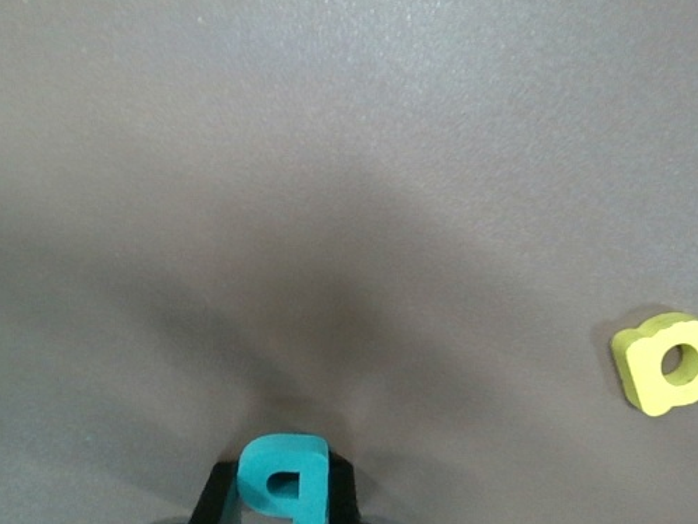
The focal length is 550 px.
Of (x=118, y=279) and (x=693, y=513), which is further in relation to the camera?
(x=693, y=513)

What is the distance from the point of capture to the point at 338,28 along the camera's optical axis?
125 mm

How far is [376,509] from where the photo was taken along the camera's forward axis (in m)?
0.16

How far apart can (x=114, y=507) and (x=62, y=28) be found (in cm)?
12.8

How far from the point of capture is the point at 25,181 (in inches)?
5.04

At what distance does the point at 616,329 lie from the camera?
147 mm

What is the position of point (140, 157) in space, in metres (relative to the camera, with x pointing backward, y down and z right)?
(-0.129, -0.025, -0.050)

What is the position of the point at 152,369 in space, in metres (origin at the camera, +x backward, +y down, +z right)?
(-0.141, 0.029, -0.053)

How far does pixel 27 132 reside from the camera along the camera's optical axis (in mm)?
126

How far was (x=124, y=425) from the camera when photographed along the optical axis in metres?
0.14

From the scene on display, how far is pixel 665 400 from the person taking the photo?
5.74 inches

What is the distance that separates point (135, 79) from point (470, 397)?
0.384ft

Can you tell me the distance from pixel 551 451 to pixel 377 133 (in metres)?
0.10

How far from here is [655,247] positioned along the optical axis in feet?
0.47

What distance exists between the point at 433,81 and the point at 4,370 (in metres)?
0.13

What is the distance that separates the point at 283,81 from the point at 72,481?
125 mm

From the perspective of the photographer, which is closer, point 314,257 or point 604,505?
point 314,257

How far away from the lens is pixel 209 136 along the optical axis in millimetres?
129

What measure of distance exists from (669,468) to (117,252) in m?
0.17

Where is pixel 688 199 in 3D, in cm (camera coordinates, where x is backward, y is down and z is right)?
(-14.0, -1.5, 8.4)

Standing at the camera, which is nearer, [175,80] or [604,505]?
[175,80]
